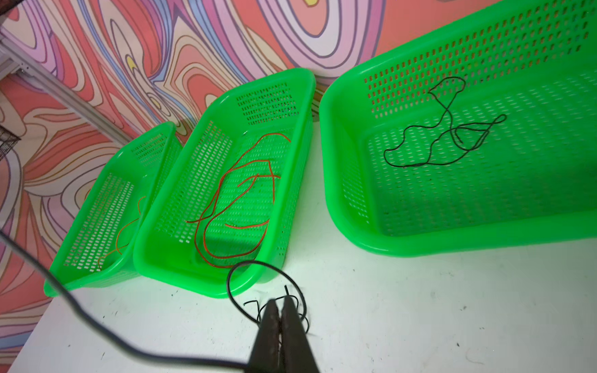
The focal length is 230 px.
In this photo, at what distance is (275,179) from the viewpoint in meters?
0.433

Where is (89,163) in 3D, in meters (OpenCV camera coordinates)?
(-0.671, -0.070, 0.673)

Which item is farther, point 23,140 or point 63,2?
point 23,140

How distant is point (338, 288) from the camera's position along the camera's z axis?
29.6 cm

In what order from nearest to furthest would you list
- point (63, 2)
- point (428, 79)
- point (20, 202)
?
1. point (428, 79)
2. point (63, 2)
3. point (20, 202)

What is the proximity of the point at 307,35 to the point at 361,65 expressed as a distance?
116 mm

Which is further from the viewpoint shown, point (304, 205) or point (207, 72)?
point (207, 72)

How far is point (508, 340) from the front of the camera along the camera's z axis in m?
0.222

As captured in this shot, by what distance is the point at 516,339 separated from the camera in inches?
8.70

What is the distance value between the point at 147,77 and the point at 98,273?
430 millimetres

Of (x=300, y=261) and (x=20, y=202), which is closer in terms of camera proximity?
(x=300, y=261)

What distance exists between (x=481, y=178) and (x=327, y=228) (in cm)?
19.6

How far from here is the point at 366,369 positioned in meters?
0.247

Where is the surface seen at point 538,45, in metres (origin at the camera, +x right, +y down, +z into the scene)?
(0.300, -0.166, 0.312)

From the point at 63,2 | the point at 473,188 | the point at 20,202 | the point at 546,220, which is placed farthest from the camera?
the point at 20,202

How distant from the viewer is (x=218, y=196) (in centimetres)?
47.8

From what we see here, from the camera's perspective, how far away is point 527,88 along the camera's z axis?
1.081ft

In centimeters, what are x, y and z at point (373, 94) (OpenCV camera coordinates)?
(11.5, -13.5, 36.8)

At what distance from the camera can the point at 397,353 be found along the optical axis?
0.245m

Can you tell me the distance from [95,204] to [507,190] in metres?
0.793

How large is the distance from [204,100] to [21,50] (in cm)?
49.6

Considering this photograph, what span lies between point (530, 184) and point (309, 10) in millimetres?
361

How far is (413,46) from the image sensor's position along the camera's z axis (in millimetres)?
326
